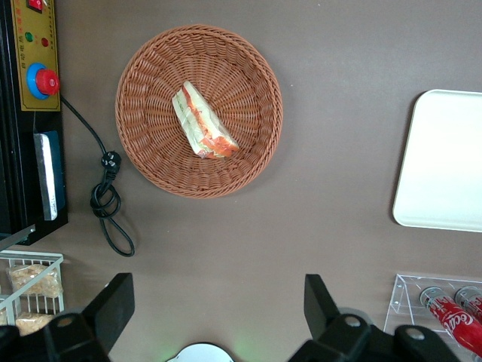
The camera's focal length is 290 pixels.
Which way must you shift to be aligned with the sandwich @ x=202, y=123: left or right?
Left
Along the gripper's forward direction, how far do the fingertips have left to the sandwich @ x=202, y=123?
About 31.7 cm
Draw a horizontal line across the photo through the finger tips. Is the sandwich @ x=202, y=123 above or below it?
Above
